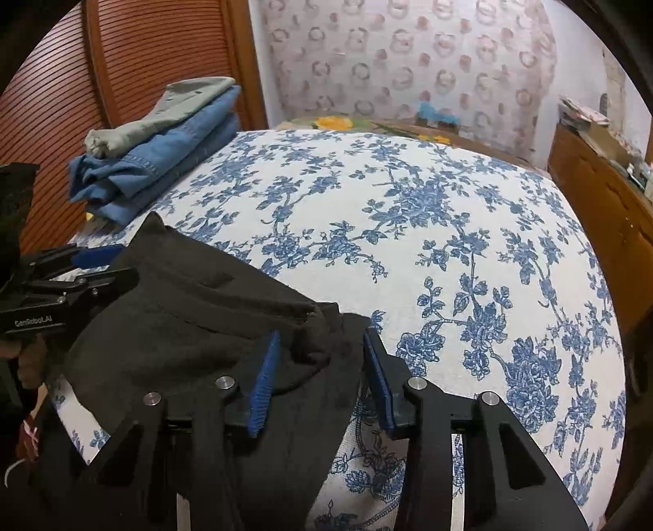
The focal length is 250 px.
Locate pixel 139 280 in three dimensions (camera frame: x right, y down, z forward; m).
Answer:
(-0.136, 0.007, 0.155)

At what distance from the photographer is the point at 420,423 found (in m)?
0.06

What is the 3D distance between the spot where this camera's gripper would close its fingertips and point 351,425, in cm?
4.8

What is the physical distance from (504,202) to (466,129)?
6.069 ft

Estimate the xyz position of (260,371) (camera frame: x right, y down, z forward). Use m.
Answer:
(-0.020, 0.035, 0.080)

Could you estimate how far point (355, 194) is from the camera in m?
0.22

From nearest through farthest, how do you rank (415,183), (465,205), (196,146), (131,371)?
(131,371), (465,205), (415,183), (196,146)

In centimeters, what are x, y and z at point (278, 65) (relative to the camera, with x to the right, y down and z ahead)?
(-35.0, -174.9, 160.2)

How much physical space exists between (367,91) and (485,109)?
0.93m

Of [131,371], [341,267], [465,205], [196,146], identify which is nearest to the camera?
[131,371]

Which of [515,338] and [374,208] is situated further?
[374,208]

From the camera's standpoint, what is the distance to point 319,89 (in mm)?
1685

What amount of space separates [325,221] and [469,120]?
1961 millimetres

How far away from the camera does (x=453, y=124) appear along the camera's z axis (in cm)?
136.4

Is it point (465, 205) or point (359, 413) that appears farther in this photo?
point (465, 205)

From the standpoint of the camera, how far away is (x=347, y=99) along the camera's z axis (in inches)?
66.18

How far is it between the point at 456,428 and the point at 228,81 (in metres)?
0.47

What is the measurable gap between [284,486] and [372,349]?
0.07m

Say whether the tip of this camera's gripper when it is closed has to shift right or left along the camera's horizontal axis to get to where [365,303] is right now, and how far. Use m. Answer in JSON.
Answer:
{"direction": "right", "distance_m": 0.025}

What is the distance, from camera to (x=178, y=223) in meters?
0.22

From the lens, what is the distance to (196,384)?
10.9 cm

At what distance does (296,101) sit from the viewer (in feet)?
6.02

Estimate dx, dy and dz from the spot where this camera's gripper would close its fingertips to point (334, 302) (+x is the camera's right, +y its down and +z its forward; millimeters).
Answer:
(7, -18, 18)

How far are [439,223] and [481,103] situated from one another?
75.59 inches

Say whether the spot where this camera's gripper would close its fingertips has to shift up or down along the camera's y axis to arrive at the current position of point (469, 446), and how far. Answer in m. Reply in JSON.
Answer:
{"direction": "down", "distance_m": 0.020}

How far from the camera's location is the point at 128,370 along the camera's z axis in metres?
0.10
